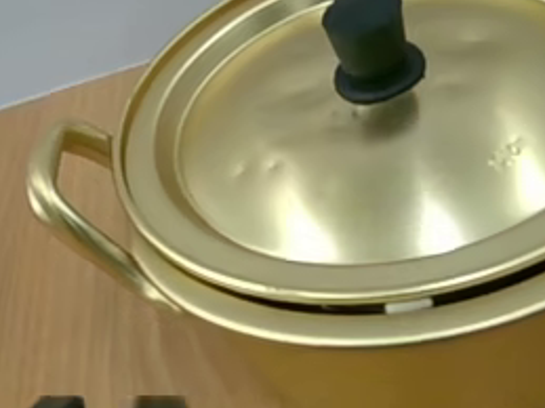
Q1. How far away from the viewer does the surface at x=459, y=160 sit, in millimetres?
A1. 217mm from the camera.

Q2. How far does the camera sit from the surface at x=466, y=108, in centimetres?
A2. Somewhere near 23cm.

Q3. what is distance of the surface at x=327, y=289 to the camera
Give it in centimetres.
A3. Its depth is about 19cm.

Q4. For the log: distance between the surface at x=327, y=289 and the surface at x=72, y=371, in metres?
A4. That's roughly 0.14m.

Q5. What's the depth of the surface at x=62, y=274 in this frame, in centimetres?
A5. Roughly 35cm.

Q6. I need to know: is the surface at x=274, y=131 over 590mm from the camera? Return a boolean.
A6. false

